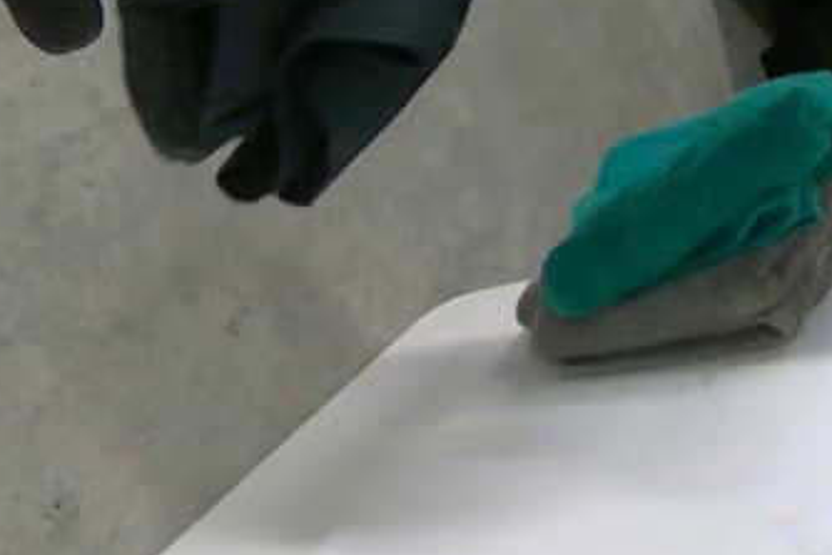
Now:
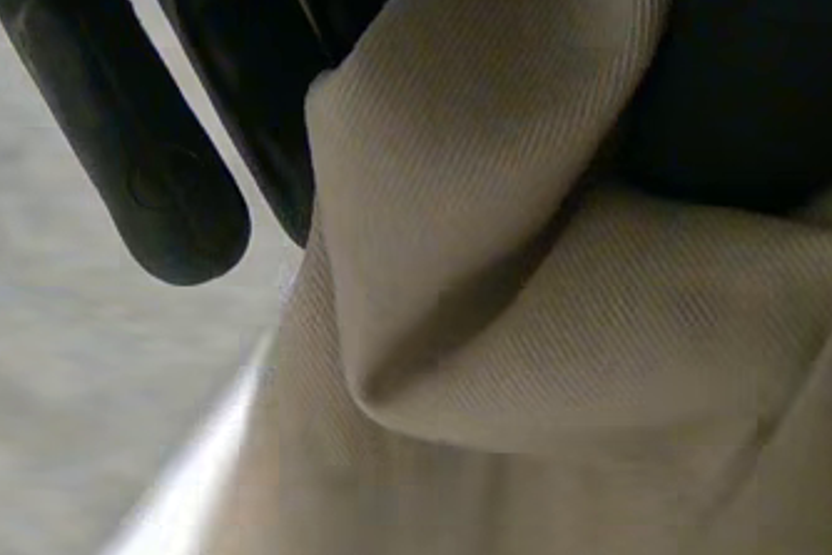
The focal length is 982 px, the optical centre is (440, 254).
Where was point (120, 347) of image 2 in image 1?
out of view
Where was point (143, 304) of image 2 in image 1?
out of view
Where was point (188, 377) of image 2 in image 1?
out of view
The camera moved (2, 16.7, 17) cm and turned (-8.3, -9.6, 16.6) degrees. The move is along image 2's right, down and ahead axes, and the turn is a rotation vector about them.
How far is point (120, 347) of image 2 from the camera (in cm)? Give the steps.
Match in image 1: out of view, so can't triangulate
Depth by eye ≈ 49.8 cm
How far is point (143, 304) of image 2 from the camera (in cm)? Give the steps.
Match in image 1: out of view, so can't triangulate
Depth by eye ≈ 51.1 cm
